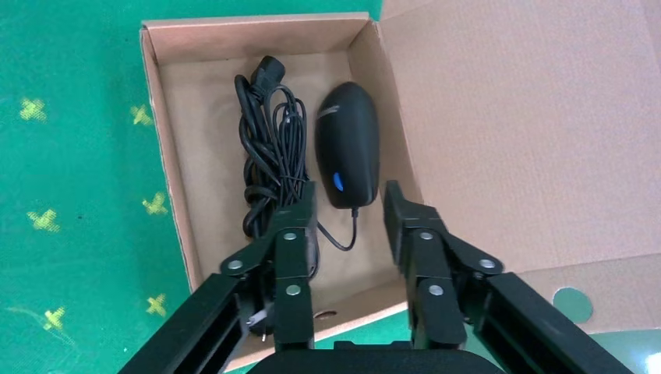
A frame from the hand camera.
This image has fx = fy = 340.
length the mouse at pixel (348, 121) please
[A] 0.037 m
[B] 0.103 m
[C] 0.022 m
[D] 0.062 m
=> [B] 0.103 m
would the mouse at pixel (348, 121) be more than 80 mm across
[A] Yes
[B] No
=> [B] No
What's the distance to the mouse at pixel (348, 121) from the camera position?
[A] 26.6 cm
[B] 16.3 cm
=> [A] 26.6 cm
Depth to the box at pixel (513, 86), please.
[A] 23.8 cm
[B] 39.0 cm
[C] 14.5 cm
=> [A] 23.8 cm
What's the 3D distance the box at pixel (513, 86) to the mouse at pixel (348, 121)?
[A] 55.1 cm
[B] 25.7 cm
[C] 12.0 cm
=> [C] 12.0 cm
